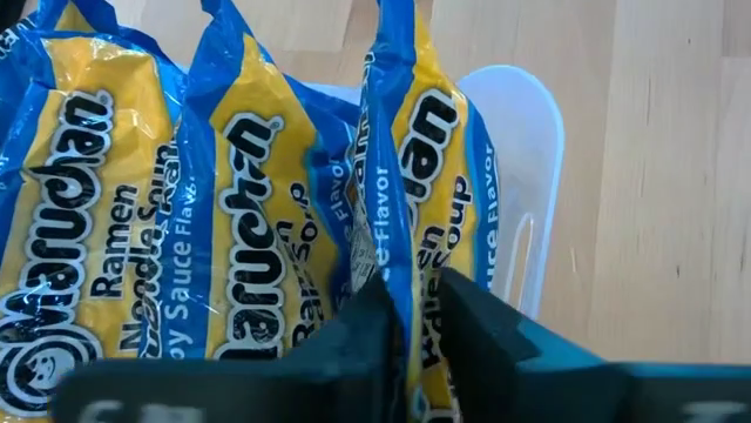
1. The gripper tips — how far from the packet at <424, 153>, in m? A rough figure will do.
Roughly 0.04 m
